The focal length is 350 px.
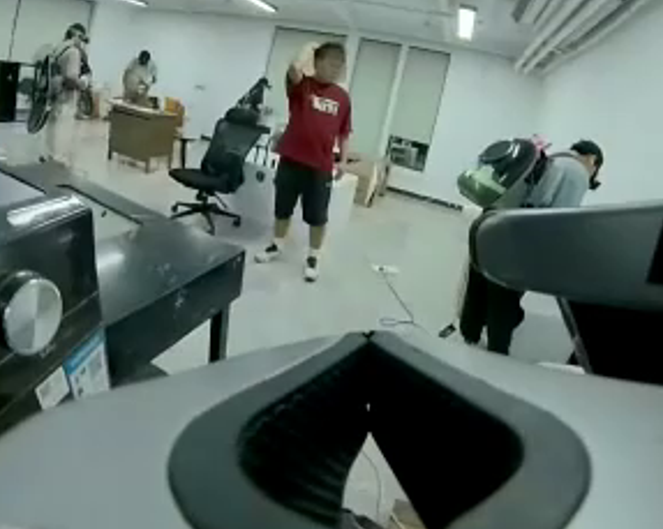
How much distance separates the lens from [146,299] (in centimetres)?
66.0

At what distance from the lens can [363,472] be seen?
4.405 ft

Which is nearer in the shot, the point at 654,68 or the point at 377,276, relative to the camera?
the point at 654,68

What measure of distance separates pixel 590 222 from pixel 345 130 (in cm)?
235.6

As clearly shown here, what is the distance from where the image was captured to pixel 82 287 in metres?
0.322

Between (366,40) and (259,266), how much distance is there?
3.586 meters

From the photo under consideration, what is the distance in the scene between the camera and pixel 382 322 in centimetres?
231.2

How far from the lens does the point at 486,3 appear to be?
2832 mm

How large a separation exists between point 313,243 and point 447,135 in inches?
119.13

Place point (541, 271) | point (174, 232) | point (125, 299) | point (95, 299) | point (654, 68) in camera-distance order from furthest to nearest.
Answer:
point (654, 68), point (174, 232), point (125, 299), point (95, 299), point (541, 271)

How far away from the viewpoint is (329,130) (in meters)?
2.153

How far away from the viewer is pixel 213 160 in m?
3.011

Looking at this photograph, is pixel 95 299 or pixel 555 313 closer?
pixel 95 299

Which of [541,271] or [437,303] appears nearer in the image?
[541,271]

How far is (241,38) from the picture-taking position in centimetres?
426.8

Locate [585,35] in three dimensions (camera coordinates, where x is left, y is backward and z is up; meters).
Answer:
(-2.570, -2.434, 2.166)

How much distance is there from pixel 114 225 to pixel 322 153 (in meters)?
1.553

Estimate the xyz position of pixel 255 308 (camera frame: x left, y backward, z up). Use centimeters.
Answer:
(46.7, -220.6, -27.7)

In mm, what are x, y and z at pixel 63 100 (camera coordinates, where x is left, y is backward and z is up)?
(3027, -3103, 1598)

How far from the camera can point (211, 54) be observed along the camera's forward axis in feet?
14.539

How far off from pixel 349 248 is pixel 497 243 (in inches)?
126.02

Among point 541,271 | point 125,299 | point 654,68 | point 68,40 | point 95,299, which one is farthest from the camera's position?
point 68,40

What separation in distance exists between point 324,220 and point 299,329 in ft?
2.627
